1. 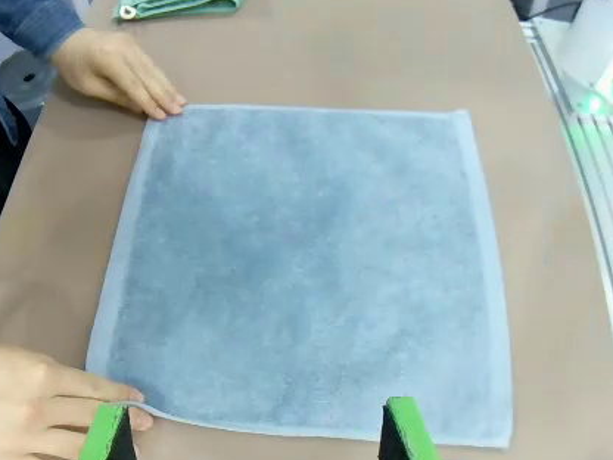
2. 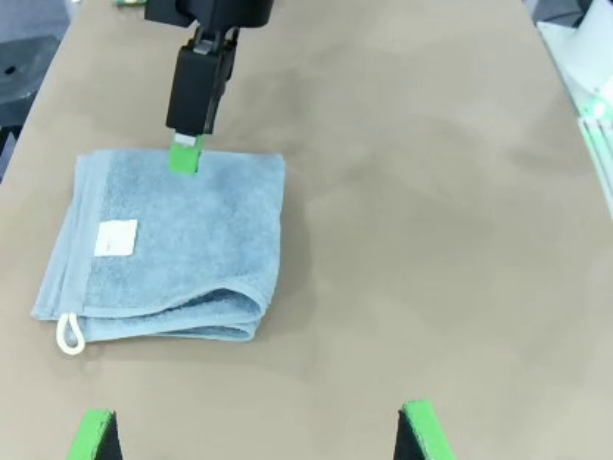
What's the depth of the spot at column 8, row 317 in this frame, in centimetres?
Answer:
38.4
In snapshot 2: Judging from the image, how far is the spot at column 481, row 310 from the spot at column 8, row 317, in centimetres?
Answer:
38.6
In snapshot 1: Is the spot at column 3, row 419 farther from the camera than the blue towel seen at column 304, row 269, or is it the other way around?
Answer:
blue towel seen at column 304, row 269
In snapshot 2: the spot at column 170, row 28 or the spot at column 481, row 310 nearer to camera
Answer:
spot at column 481, row 310
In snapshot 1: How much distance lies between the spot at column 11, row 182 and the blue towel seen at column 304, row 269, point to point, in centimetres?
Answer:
35.5
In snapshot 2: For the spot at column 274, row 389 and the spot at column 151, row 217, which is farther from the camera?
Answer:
spot at column 151, row 217
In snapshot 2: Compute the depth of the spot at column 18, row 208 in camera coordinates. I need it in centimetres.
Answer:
44.3
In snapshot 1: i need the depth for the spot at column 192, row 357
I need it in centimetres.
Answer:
41.3
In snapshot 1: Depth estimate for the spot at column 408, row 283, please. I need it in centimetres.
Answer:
45.1
